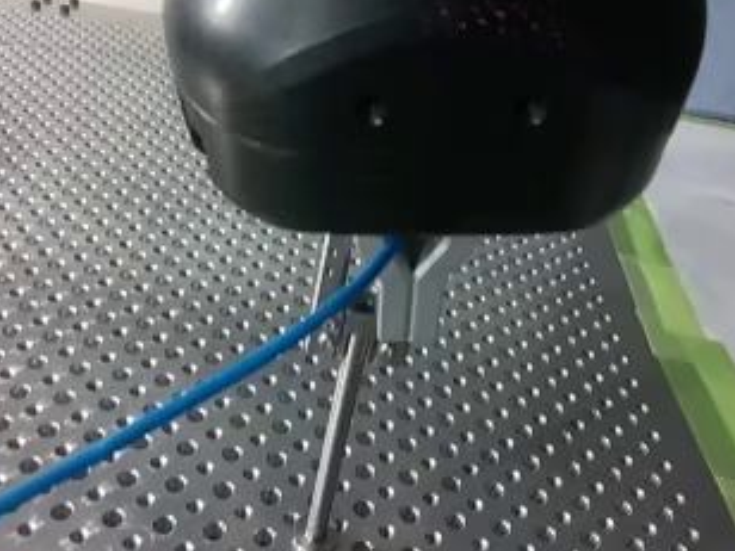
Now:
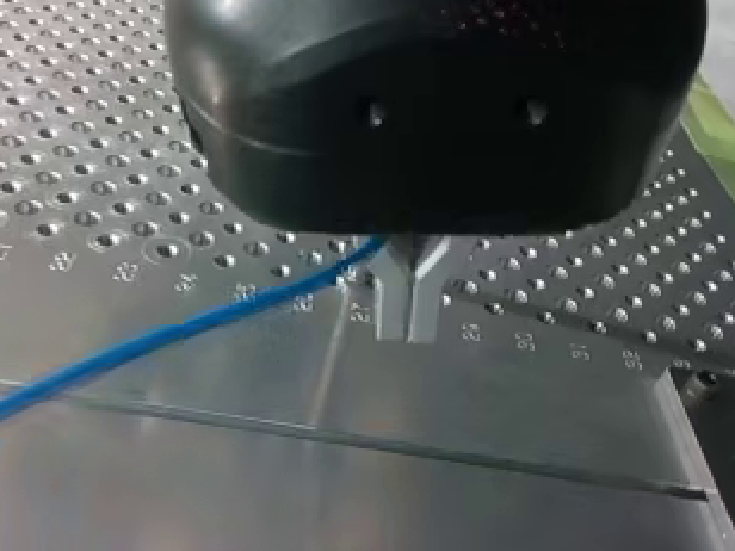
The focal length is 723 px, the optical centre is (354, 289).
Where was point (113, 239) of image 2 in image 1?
[83, 536]
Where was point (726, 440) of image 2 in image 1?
out of view
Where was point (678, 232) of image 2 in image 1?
[626, 461]
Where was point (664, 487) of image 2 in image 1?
out of view
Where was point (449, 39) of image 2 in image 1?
on the gripper
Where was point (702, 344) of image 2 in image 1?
out of view
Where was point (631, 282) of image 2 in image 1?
[572, 535]
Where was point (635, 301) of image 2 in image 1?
out of view
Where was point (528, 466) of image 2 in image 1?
out of view
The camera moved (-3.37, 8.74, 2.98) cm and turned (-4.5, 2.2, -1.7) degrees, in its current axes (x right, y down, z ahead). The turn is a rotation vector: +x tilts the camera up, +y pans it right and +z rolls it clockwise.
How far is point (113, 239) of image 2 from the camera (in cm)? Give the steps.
Match in image 1: (83, 536)
Lens distortion: small
With the camera's turn undone = (83, 536) rotated by (4.5, -2.2, 1.7) degrees = (51, 469)
Parallax in y = 469 - 239 = 230 px
Pixels from centre = 469 - 289 = 180 px
Depth = (focal length * move down - pixels from centre * move ahead) / parallax = (723 * 8.74 - 180 * 2.98) / 230 = (6319.02 - 536.4) / 230 = 5782.62 / 230 = 25.1 cm
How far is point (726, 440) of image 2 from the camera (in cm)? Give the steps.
Match in image 1: out of view, so can't triangulate
Estimated depth ~ 23.5 cm
